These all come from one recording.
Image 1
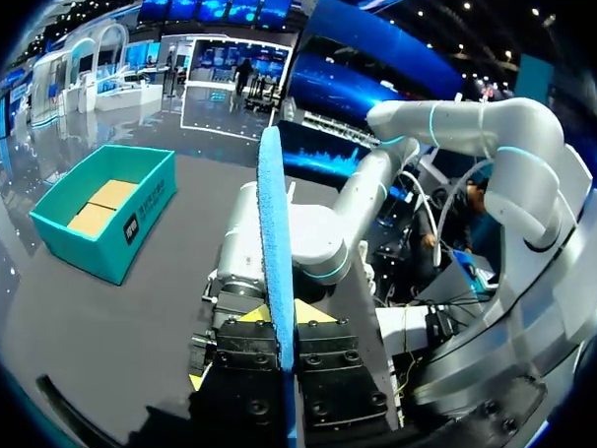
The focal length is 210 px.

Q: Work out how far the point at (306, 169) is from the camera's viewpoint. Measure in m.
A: 2.26 meters
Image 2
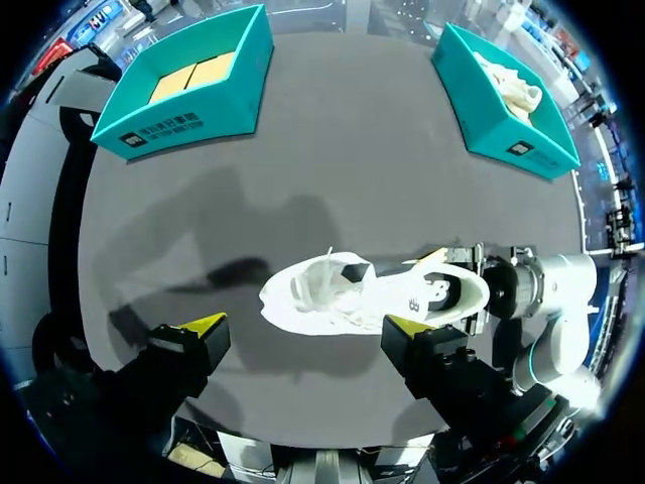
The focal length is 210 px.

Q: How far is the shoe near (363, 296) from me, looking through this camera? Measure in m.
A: 0.22 meters
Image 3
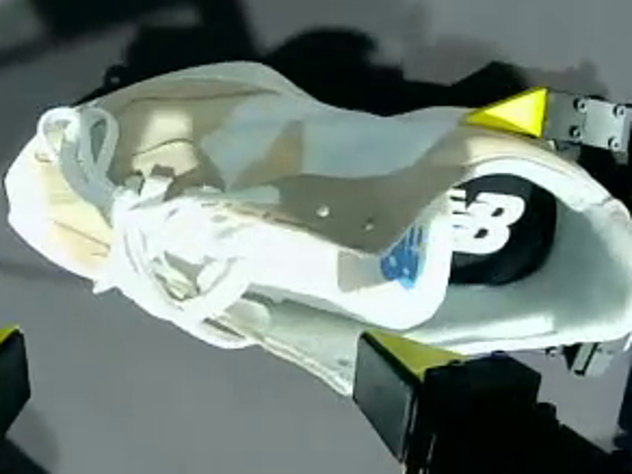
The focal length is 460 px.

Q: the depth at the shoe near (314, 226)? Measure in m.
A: 0.14 meters
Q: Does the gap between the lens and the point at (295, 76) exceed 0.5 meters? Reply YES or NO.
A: NO
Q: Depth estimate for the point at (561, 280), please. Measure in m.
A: 0.18 meters
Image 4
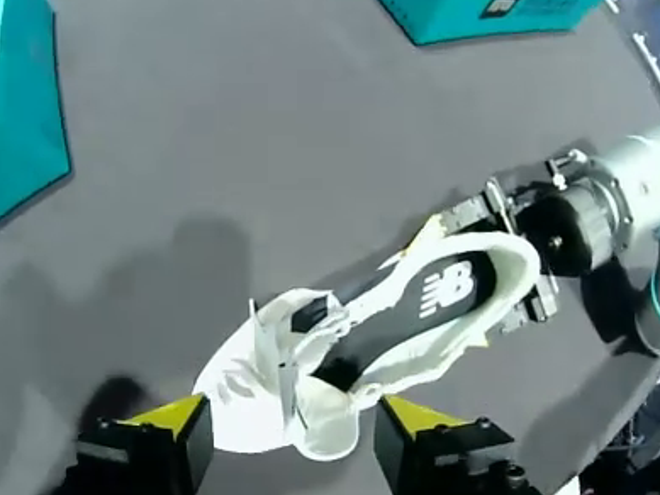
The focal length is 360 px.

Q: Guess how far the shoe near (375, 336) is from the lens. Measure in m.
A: 0.29 meters
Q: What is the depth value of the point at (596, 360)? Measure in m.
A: 0.36 meters
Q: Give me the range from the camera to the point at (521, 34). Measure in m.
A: 0.42 meters
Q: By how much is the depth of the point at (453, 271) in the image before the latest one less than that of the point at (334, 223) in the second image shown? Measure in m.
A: 0.11 meters
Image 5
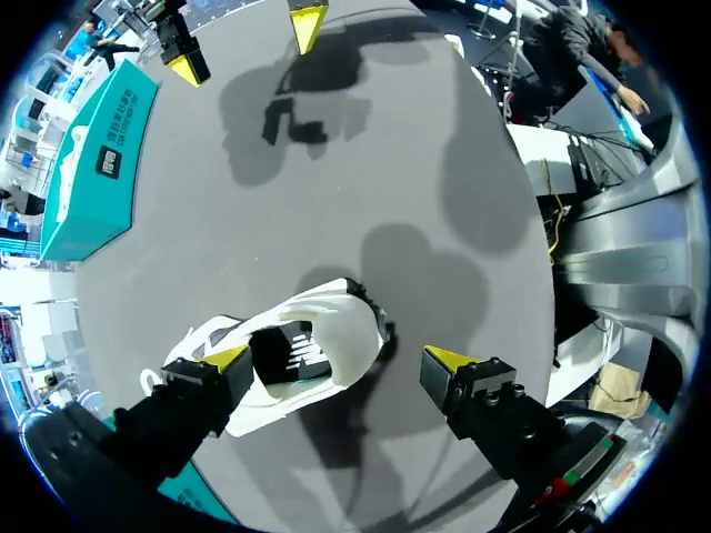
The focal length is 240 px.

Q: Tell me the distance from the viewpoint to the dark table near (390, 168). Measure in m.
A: 0.24 meters
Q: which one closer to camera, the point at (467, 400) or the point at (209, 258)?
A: The point at (467, 400)
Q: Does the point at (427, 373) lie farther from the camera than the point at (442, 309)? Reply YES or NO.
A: NO
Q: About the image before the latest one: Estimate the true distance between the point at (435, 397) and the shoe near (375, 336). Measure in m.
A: 0.10 meters
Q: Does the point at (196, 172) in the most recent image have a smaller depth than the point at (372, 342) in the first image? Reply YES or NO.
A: YES
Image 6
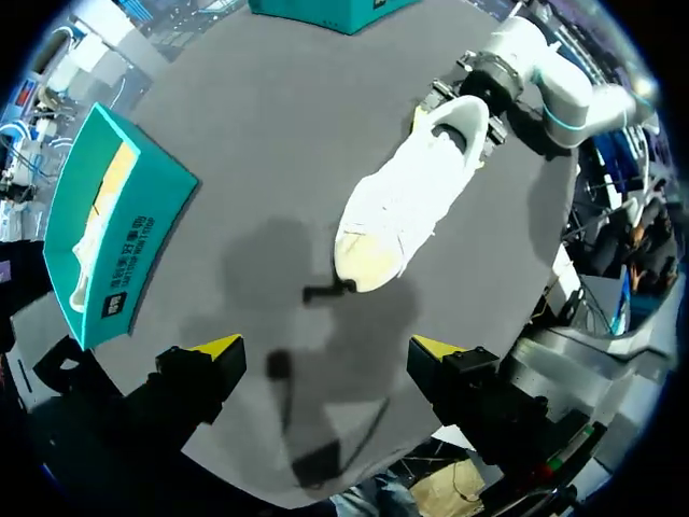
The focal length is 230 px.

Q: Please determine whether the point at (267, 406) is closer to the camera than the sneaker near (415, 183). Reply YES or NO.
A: NO
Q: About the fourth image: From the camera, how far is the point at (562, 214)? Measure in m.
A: 0.22 meters
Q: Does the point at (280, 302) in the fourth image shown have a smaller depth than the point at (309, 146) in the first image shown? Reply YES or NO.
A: YES
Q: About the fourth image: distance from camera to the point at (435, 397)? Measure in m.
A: 0.32 meters
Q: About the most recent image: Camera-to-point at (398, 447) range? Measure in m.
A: 0.32 meters
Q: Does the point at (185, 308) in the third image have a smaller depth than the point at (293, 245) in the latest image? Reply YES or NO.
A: YES
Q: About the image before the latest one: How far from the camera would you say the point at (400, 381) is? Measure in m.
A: 0.24 meters
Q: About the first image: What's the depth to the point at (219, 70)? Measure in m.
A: 4.08 meters
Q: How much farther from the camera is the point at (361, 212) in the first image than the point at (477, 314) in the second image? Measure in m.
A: 0.18 meters
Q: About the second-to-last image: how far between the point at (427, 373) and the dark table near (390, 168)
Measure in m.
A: 0.22 meters
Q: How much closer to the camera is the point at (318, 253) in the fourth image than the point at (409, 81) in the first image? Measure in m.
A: 1.26 meters
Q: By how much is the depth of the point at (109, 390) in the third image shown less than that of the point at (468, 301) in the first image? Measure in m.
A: 0.40 meters
